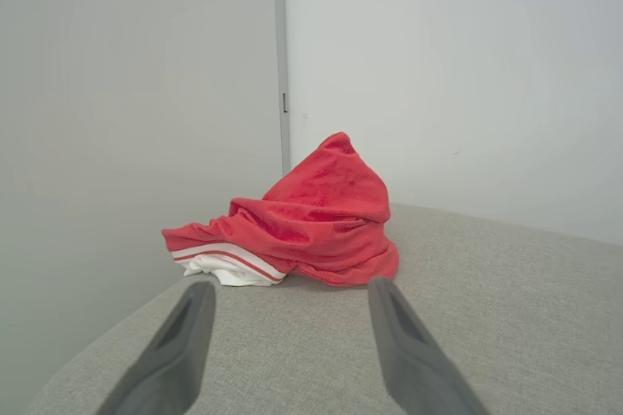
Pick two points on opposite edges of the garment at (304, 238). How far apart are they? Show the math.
Physical size: about 18.2 cm
Edge pixels: (223, 284), (386, 192)
Apparent size = sqrt((386 - 223)^2 + (284 - 192)^2) = 187 px
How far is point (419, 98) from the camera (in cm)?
66.5
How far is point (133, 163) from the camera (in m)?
0.537
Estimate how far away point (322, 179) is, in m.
0.370
